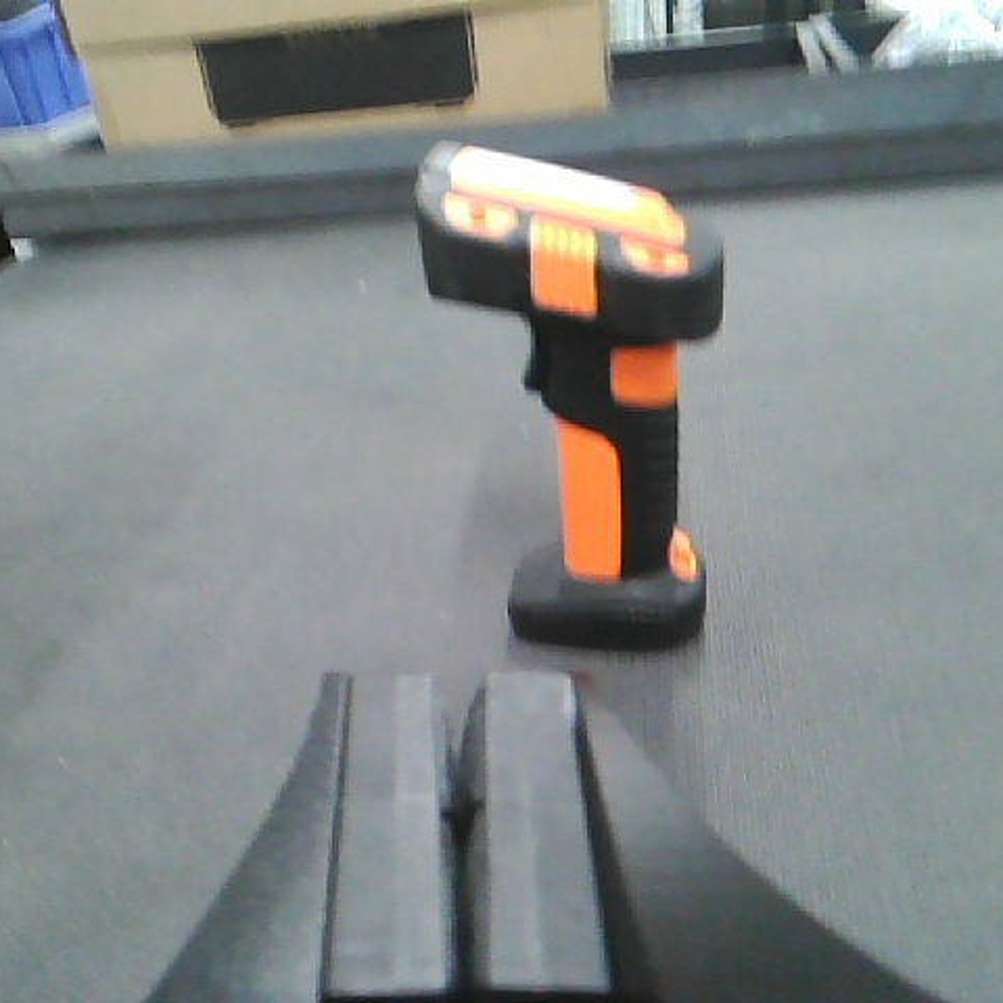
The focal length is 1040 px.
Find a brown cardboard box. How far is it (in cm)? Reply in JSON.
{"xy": [538, 51], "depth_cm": 89.3}
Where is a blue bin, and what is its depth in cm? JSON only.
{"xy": [9, 74], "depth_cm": 164.1}
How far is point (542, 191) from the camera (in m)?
0.33
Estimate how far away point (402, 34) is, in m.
0.90
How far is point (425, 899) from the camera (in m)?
0.08
